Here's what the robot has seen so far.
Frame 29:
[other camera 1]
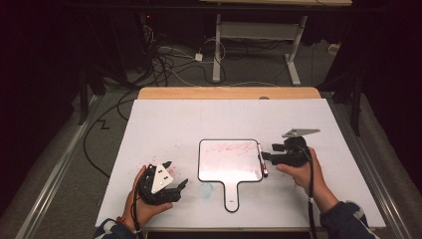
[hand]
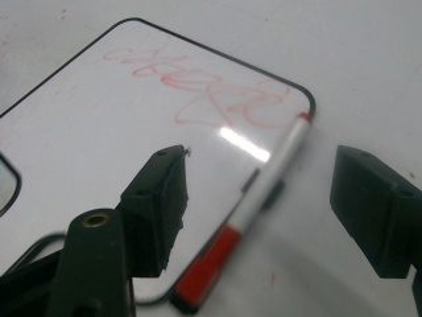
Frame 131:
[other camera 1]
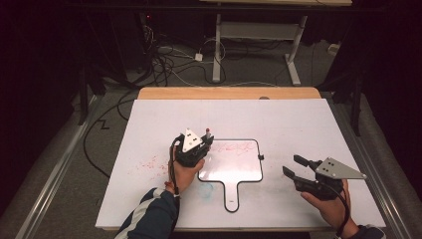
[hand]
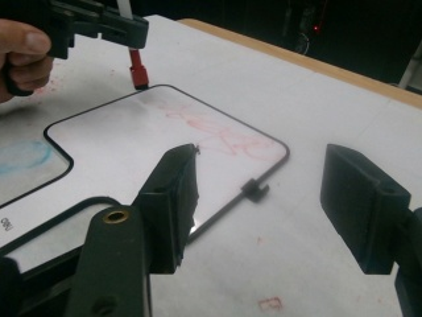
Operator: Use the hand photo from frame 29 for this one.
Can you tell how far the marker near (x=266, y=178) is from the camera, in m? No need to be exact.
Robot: Looks like 0.16 meters.
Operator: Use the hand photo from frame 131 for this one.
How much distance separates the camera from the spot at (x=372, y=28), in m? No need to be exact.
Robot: Around 1.54 meters.
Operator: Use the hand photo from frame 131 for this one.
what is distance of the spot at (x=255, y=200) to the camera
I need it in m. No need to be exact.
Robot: I'd say 0.23 meters.
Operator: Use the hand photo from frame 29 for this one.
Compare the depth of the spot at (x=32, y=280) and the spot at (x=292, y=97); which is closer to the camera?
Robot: The closer one is the spot at (x=32, y=280).
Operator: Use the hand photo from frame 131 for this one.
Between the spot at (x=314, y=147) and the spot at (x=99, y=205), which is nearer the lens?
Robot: The spot at (x=99, y=205) is closest.
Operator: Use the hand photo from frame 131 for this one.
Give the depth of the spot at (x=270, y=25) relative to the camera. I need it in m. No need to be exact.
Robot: Estimated at 1.63 meters.
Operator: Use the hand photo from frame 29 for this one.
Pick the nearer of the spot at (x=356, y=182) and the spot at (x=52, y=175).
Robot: the spot at (x=356, y=182)
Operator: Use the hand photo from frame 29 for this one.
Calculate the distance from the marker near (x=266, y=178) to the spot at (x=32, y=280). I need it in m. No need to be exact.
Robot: It comes to 0.11 meters.
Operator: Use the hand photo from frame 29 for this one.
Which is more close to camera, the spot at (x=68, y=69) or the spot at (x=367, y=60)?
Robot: It's the spot at (x=367, y=60).
